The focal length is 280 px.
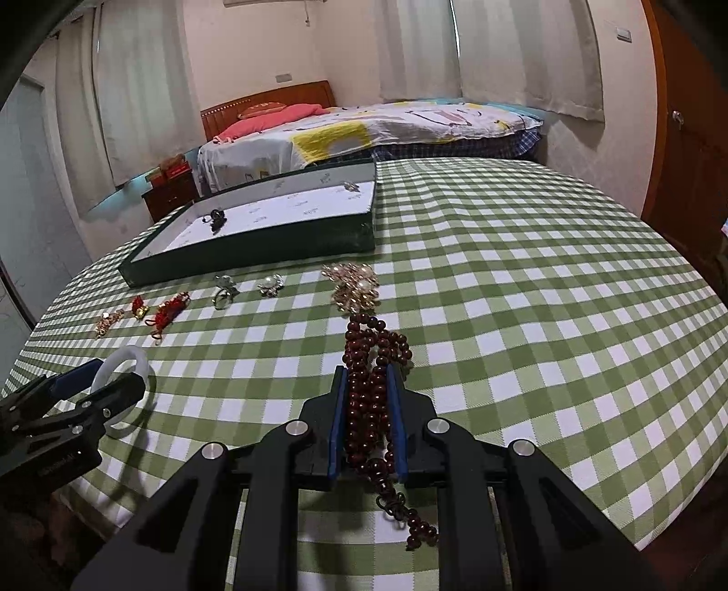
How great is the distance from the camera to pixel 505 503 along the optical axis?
5.5 cm

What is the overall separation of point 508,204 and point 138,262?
1.432 feet

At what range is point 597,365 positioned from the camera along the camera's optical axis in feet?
0.38

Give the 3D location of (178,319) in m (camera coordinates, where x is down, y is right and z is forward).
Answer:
(0.012, -0.164, 0.202)

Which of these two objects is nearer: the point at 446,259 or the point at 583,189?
the point at 446,259

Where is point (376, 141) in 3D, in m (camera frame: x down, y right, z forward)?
(-0.446, 0.023, 0.670)

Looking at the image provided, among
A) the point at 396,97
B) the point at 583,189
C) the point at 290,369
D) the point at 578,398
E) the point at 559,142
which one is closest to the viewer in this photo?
the point at 578,398

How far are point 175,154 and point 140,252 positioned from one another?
2.26m

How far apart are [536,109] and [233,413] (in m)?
1.82

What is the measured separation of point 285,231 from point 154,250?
266 millimetres

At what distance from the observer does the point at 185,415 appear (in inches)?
5.13

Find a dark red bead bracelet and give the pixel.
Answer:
(371, 359)

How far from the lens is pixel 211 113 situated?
1.75 m

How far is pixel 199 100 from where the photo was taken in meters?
1.63

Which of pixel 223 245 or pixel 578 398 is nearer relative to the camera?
pixel 578 398

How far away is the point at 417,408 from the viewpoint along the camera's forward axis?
0.09m

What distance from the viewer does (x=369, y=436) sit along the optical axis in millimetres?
104

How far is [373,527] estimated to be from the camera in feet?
0.27
